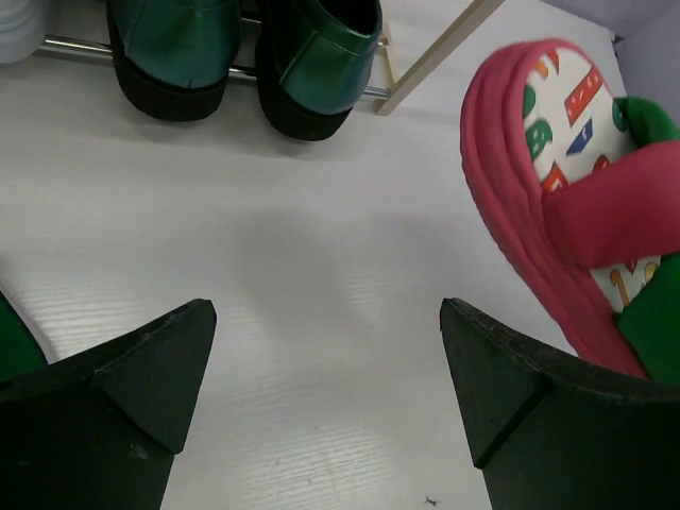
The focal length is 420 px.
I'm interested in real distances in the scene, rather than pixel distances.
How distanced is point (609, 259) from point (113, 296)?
0.29 meters

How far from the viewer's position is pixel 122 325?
0.924ft

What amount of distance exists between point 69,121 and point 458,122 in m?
0.39

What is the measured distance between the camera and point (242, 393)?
0.31 metres

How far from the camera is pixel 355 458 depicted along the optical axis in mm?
334

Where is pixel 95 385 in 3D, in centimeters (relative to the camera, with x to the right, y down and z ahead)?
(-4.8, 2.4, 8.0)

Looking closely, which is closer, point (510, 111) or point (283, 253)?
point (510, 111)

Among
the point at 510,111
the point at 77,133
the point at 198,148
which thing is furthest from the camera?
the point at 198,148

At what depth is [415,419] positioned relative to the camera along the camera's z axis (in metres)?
0.37

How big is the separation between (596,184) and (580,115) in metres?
0.04

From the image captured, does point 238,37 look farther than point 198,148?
No

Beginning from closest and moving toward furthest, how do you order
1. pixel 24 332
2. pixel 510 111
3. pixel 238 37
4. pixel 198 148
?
pixel 510 111, pixel 24 332, pixel 238 37, pixel 198 148

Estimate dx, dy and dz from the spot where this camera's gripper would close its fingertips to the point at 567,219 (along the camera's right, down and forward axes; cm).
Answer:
(10.0, -3.4, 2.3)

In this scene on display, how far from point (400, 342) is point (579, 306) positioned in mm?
207

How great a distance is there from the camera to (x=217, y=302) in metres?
0.32

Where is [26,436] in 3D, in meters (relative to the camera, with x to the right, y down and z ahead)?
(-0.048, 0.027, 0.063)

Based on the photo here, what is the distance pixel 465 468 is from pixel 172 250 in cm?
31.9

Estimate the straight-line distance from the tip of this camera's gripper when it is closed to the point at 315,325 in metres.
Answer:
0.20

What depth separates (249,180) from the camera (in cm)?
35.0

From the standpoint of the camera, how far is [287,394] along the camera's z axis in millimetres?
322

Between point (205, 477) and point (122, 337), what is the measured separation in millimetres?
223

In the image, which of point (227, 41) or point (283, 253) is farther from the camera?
point (283, 253)

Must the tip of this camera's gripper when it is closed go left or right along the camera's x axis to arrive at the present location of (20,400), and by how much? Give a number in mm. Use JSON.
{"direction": "left", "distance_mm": 44}

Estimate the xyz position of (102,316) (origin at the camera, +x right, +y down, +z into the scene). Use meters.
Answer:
(-0.162, 0.037, 0.277)

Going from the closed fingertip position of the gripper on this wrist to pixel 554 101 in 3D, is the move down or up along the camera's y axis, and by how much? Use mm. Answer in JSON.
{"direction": "up", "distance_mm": 86}

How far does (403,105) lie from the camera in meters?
0.45

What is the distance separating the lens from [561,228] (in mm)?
175
